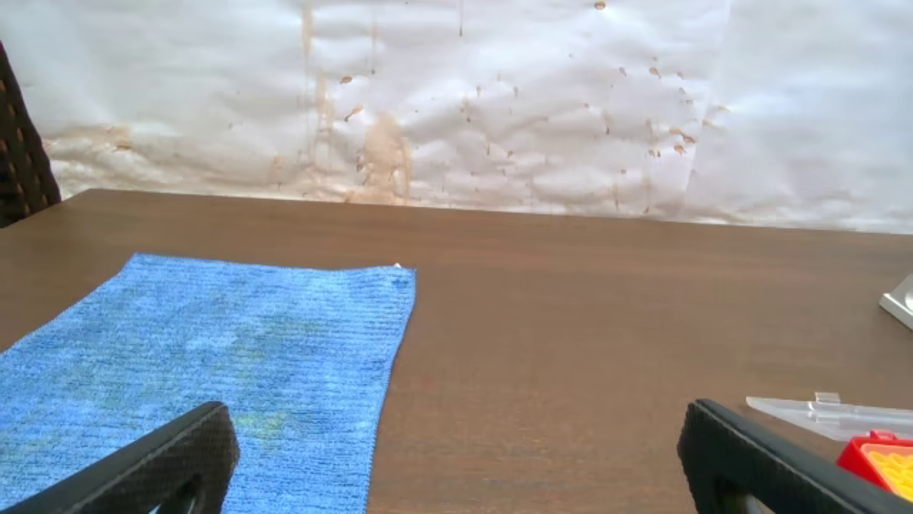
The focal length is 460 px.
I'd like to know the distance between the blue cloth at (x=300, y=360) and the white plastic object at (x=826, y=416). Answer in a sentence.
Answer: A string stretched from the blue cloth at (x=300, y=360) to the white plastic object at (x=826, y=416) would measure 382 mm.
